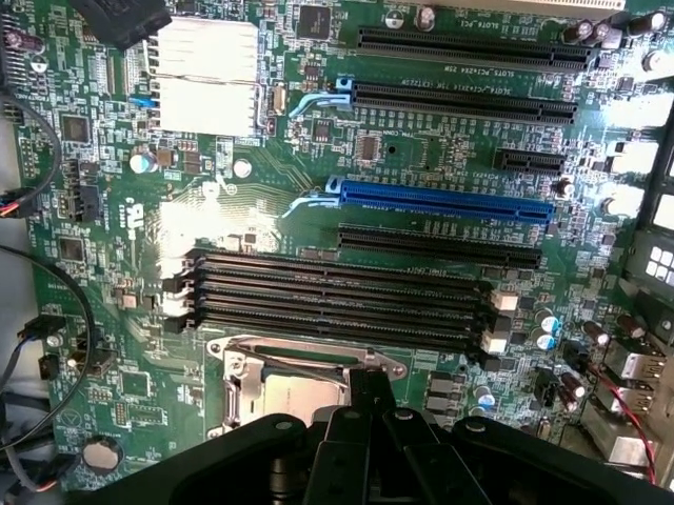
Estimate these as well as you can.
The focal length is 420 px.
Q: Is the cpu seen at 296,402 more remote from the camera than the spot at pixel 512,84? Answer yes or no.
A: Yes.
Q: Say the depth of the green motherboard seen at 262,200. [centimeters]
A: Around 19.0 cm.
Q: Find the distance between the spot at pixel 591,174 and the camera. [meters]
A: Around 0.177 m.
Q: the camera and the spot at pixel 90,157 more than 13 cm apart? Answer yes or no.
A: Yes.
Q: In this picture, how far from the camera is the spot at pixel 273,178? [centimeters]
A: Around 18.7 cm.
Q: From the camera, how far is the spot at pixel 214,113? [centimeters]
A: Around 17.2 cm.
